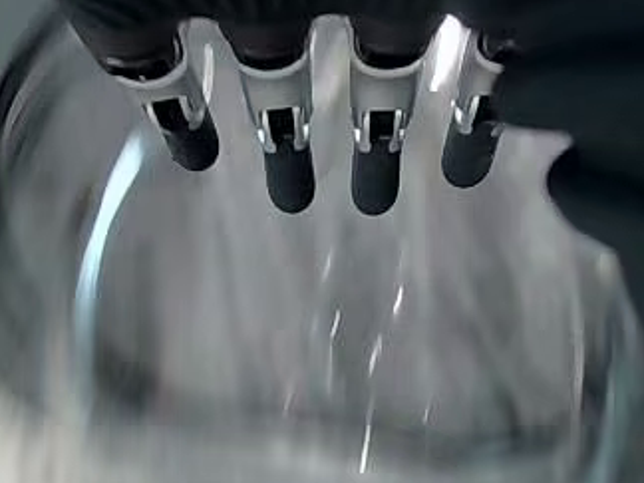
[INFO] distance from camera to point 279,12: 8.3 cm
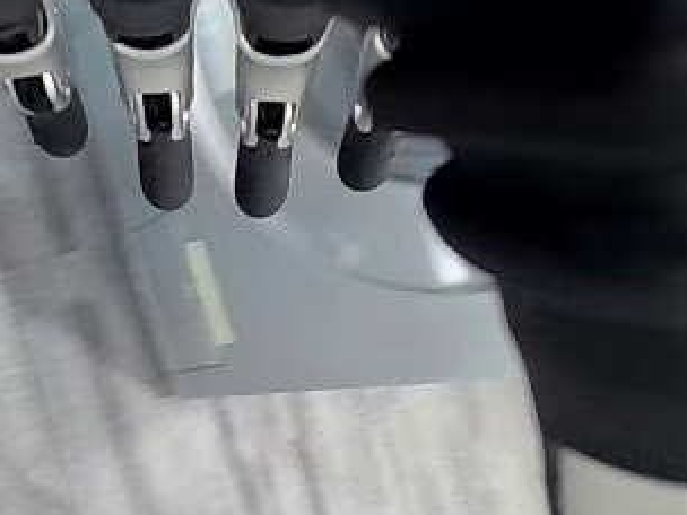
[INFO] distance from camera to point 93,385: 62.2 cm
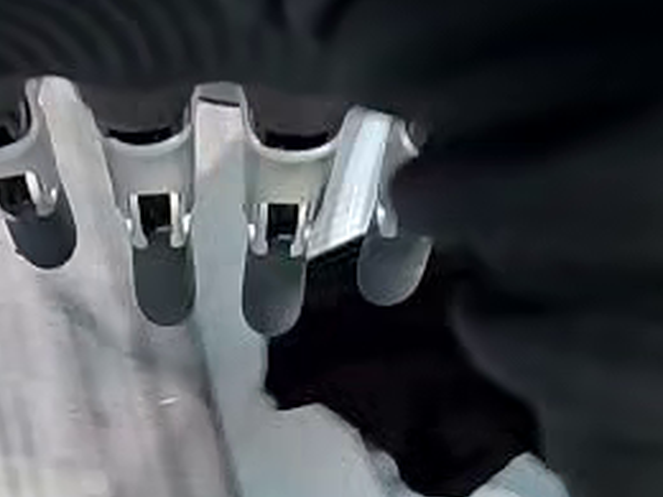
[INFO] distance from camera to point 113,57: 7.9 cm
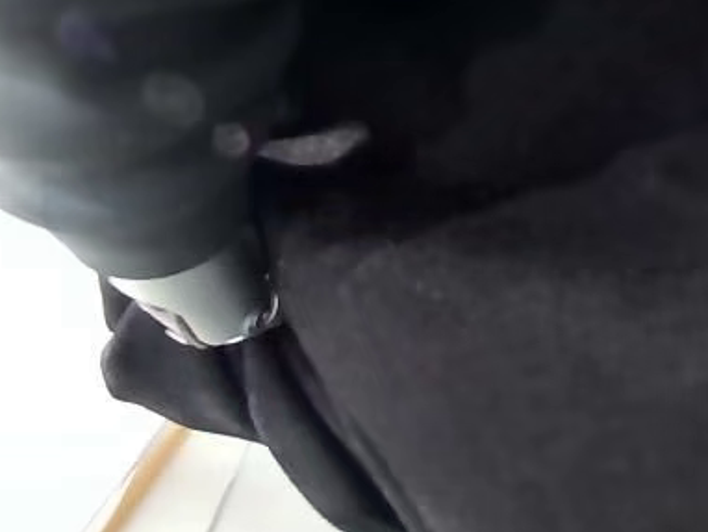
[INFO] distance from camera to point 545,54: 7.1 cm
